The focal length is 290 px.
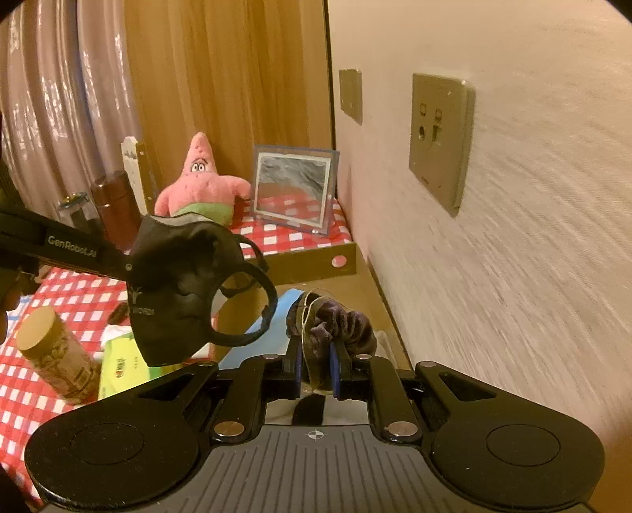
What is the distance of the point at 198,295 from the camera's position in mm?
206

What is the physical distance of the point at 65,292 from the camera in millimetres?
536

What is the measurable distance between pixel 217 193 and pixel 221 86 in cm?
27.3

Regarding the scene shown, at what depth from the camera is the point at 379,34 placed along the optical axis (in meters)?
0.236

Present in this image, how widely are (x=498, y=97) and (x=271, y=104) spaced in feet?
2.119

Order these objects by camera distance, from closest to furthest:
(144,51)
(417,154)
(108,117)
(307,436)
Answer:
(307,436), (417,154), (144,51), (108,117)

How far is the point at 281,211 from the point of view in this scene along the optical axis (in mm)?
644

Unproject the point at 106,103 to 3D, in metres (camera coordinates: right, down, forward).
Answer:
(-1.195, -0.975, 1.168)

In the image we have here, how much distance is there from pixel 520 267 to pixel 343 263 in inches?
14.92

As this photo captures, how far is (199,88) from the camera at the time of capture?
577 mm

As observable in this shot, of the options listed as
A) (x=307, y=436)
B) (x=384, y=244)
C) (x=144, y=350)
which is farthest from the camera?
(x=384, y=244)

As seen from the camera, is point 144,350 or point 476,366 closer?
point 476,366

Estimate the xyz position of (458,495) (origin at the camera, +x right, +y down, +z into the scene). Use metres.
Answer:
(0.025, 0.039, 0.036)

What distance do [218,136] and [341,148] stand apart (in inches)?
12.26

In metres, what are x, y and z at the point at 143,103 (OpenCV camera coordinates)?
(-0.437, -0.433, 0.571)

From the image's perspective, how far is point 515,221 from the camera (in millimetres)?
117

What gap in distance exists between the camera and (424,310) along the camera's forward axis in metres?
0.255

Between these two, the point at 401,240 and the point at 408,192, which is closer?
the point at 408,192

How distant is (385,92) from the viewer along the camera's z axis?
0.889ft

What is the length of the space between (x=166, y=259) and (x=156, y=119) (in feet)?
2.095

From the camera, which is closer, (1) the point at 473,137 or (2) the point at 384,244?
(1) the point at 473,137

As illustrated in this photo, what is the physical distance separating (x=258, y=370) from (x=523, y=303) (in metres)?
0.122

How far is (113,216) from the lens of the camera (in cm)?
60.8
